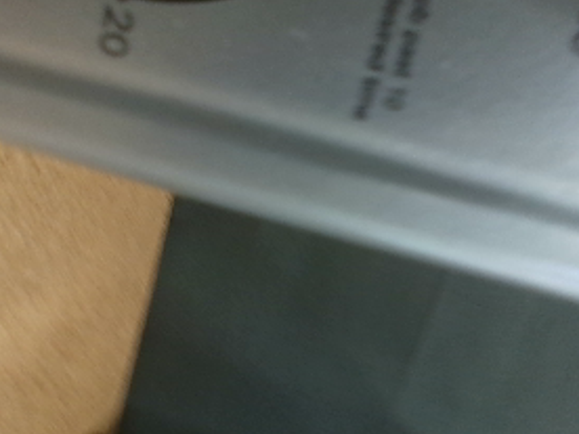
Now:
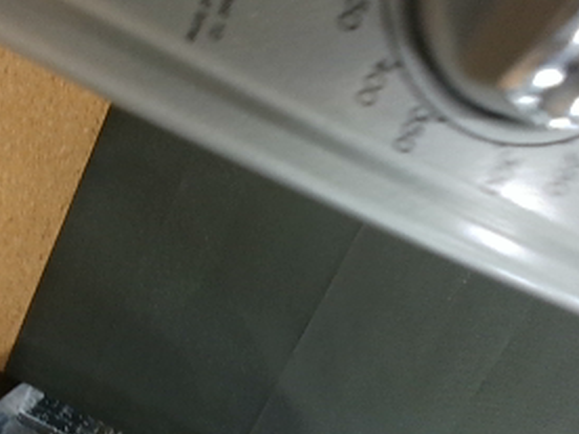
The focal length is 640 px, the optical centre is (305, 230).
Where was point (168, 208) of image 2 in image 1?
[252, 250]
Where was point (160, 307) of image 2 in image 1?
[260, 352]
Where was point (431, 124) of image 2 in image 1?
out of view
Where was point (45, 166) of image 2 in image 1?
[125, 232]
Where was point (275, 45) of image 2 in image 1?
[479, 101]
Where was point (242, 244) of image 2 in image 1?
[333, 274]
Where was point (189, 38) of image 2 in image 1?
[358, 116]
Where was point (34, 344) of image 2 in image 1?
[142, 408]
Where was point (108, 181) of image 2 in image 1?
[187, 233]
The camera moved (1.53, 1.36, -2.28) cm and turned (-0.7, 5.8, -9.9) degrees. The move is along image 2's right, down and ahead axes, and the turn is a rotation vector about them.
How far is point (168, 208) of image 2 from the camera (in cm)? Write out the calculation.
Match in image 1: (252, 250)
Lens distortion: small
Corrected for the turn = (252, 250) rotated by (0.7, -5.8, 9.9) degrees = (184, 227)
Parallax in y = 227 - 208 = 19 px
Pixels from centre = 227 - 230 = -3 px
Depth = (focal length * move down - pixels from centre * move ahead) / parallax = (640 * 1.36 - (-3) * (-2.28)) / 19 = (870.4 - 6.84) / 19 = 863.56 / 19 = 45.5 cm
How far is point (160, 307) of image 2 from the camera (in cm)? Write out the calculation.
Match in image 1: (260, 352)
Lens distortion: small
Corrected for the turn = (260, 352) rotated by (0.7, -5.8, 9.9) degrees = (175, 330)
Parallax in y = 330 - 307 = 23 px
Pixels from centre = 330 - 230 = 100 px
Depth = (focal length * move down - pixels from centre * move ahead) / parallax = (640 * 1.36 - 100 * (-2.28)) / 23 = (870.4 - (-228)) / 23 = 1098.4 / 23 = 47.8 cm
